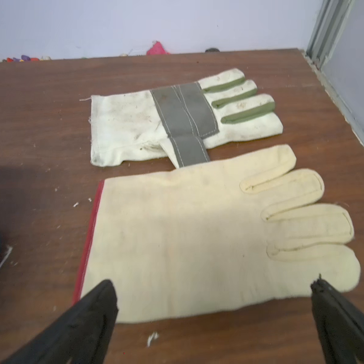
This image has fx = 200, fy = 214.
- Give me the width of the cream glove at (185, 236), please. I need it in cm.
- Maybe 13.5 cm.
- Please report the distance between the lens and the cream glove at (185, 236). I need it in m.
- Roughly 0.189 m from the viewpoint.
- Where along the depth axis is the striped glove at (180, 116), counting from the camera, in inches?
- I'd estimate 11.2 in.
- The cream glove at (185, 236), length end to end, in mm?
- 249 mm end to end.
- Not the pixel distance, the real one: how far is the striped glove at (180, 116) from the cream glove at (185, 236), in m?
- My estimate is 0.163 m.
